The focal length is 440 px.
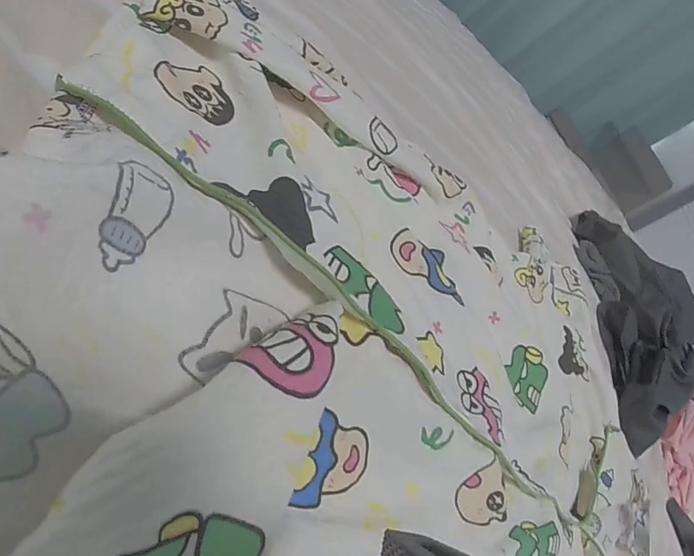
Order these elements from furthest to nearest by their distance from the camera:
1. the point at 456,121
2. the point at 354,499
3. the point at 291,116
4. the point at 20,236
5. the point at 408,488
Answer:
the point at 456,121, the point at 291,116, the point at 408,488, the point at 354,499, the point at 20,236

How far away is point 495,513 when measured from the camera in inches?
8.86

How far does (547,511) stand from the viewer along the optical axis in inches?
10.53

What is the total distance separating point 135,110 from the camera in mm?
155

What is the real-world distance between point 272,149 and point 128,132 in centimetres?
7.6

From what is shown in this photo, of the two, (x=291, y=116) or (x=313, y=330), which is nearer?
(x=313, y=330)

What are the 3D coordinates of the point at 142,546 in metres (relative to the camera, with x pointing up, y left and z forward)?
(-0.062, 0.042, 0.082)

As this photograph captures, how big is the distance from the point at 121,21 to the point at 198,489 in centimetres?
20.7

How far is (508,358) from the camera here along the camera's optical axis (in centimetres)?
31.3

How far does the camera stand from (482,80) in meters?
0.783

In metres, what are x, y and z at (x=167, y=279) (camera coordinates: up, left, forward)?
(0.000, 0.056, 0.132)

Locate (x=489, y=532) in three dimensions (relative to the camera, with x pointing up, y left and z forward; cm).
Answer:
(-12.5, -8.1, 21.5)

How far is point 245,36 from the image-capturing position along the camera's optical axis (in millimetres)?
219

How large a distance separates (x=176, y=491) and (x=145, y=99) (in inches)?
5.92

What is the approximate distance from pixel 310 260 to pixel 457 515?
0.447ft

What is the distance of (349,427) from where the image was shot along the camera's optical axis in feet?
0.542

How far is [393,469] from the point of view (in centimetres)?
17.6

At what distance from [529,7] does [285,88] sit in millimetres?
1496

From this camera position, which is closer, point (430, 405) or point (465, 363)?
point (430, 405)

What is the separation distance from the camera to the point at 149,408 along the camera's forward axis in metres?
0.106

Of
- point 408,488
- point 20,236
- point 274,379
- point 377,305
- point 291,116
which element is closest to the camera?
point 20,236

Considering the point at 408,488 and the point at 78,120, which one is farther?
the point at 408,488

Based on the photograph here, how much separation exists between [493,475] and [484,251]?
17.7 cm
